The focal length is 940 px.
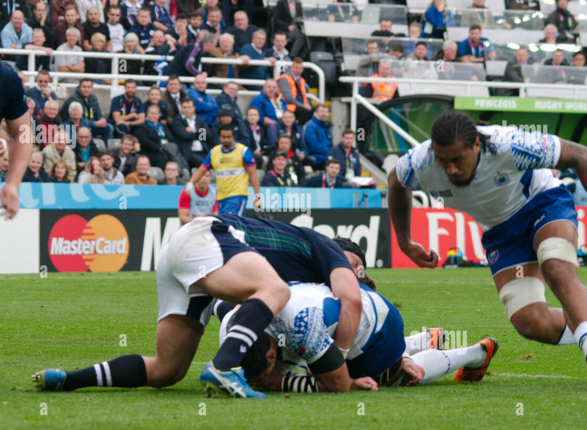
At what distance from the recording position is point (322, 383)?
5.17 meters

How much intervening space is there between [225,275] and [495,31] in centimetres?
1948

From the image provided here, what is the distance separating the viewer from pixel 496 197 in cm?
600

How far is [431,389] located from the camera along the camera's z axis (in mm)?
5578

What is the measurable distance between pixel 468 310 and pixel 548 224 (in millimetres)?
4422

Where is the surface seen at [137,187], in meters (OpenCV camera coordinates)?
(-2.60, -0.45, 15.61)

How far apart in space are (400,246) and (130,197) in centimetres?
974

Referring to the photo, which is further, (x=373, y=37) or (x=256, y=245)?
(x=373, y=37)

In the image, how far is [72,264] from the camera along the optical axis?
14.9 m

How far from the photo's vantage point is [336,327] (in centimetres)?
514

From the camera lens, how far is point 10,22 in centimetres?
1672

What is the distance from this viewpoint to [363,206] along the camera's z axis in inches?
698

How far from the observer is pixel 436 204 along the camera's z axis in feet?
59.5

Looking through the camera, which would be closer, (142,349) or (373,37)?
(142,349)

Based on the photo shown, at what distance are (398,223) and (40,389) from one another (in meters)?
2.70

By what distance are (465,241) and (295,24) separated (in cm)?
663

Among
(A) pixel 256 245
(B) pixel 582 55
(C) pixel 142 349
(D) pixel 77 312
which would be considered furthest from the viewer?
(B) pixel 582 55

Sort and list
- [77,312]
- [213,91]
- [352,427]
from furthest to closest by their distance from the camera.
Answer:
[213,91]
[77,312]
[352,427]

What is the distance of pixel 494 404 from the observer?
15.8 feet

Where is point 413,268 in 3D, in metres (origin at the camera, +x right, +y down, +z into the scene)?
(2.27, 1.01, 17.64)

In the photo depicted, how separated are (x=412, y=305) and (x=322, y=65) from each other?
11.0 m

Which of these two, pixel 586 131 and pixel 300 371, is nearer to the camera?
pixel 300 371

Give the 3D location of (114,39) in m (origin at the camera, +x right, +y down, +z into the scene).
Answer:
(-3.46, -3.40, 18.12)
